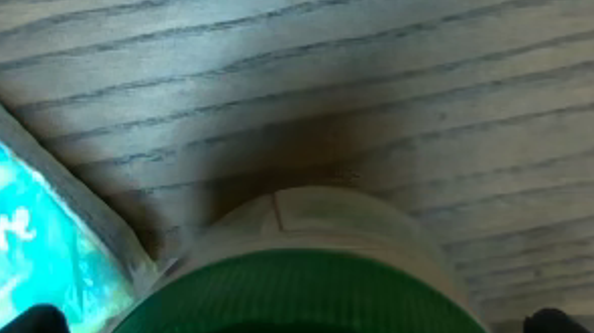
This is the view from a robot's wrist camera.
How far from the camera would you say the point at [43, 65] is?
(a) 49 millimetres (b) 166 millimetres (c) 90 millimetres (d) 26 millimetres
(b)
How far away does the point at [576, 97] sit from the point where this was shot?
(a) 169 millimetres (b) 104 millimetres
(a)
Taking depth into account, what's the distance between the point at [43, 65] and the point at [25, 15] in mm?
14 millimetres
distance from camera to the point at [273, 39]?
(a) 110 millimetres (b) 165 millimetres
(b)
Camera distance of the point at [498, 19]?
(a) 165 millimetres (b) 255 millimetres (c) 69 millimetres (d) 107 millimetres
(a)
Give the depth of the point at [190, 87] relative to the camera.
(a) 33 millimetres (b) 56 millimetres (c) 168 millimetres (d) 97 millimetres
(c)
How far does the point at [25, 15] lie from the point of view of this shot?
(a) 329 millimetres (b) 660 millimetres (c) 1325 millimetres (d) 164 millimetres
(d)
